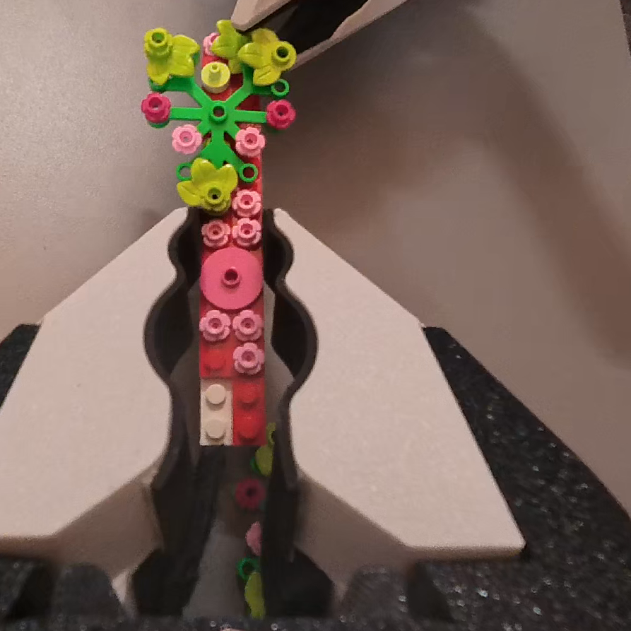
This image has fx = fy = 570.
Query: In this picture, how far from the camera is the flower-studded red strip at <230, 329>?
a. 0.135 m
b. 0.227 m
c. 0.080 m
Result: a
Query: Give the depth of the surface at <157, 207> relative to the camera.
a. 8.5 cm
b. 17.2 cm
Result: b
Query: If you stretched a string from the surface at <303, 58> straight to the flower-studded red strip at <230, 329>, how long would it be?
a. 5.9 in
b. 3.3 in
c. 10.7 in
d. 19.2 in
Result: b
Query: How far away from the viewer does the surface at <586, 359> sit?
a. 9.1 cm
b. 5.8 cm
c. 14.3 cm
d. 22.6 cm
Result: d
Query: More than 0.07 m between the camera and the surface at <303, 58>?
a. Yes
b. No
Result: a
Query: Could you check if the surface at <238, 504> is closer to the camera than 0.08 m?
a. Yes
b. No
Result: b
